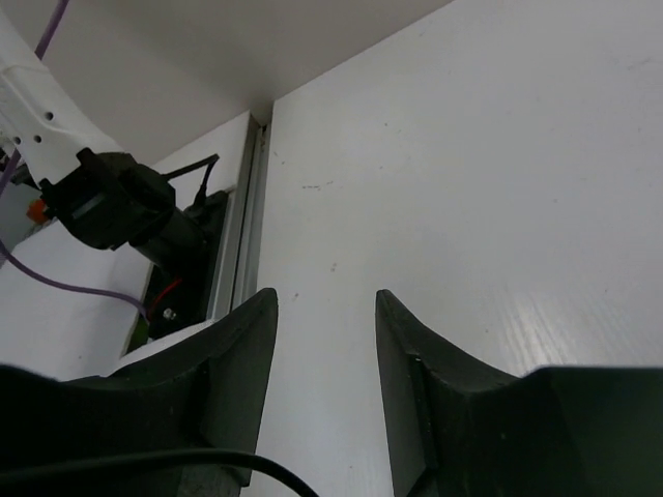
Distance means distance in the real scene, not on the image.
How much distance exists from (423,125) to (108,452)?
41.7 centimetres

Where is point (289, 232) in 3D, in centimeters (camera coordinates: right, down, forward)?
(-5.3, -1.3, 42.0)

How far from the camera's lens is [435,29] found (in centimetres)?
53.8

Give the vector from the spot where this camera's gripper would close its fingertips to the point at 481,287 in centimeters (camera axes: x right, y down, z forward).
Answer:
(10.2, 0.9, 12.8)

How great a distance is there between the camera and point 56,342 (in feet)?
1.680

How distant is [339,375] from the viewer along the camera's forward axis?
0.948ft

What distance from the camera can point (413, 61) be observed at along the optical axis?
0.513m

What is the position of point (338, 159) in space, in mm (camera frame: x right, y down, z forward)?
(-3, -96, 458)

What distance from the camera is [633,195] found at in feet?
0.870

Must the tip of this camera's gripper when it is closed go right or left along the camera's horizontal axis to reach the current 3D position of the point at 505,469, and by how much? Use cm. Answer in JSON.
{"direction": "right", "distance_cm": 2.2}

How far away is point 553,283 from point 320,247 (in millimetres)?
201

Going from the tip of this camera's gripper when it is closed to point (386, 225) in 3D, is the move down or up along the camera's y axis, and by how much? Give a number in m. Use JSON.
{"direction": "up", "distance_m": 0.037}

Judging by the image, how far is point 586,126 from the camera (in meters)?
0.318

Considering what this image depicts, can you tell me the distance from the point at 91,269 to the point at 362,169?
43.5cm

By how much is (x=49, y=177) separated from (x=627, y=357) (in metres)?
0.439

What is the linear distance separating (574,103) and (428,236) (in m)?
0.170

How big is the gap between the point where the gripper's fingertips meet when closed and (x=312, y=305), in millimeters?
197

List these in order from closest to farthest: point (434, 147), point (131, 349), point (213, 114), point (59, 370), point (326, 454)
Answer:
1. point (326, 454)
2. point (434, 147)
3. point (131, 349)
4. point (59, 370)
5. point (213, 114)

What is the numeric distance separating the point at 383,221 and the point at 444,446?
1.025 ft

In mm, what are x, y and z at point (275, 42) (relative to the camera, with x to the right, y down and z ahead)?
(-96, -297, 591)

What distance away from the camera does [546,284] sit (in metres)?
0.257

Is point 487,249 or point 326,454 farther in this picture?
point 487,249

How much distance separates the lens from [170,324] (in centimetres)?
40.6

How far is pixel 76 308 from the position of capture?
543mm

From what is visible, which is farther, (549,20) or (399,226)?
(549,20)

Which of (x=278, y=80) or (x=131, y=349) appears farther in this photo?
(x=278, y=80)

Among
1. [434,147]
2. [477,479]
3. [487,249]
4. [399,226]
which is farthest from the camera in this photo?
[434,147]
